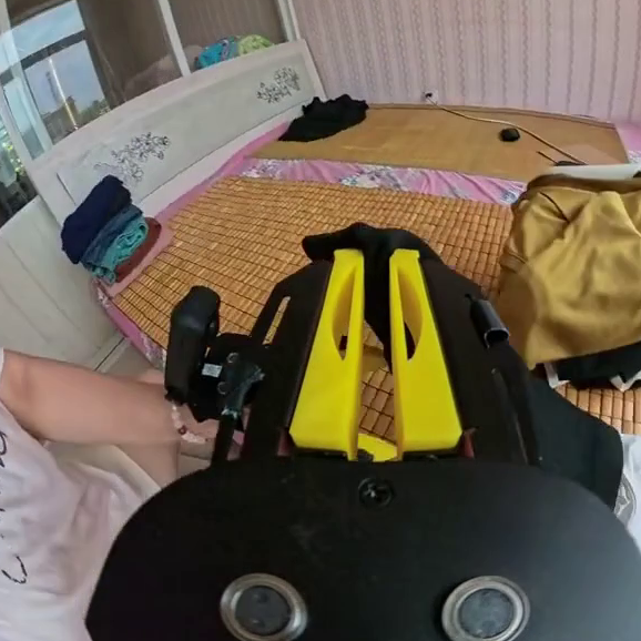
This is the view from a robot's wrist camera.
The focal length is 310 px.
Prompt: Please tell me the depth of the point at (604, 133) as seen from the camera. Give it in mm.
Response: 887 millimetres, roughly.

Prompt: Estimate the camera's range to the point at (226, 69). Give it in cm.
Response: The camera is 135.6 centimetres from the point at (226, 69).

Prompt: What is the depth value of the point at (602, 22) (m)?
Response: 0.578 metres.

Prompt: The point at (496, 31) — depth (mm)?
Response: About 973 millimetres.

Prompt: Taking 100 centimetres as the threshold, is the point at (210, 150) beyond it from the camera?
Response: Yes

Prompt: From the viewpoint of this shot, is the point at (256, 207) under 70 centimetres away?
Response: No

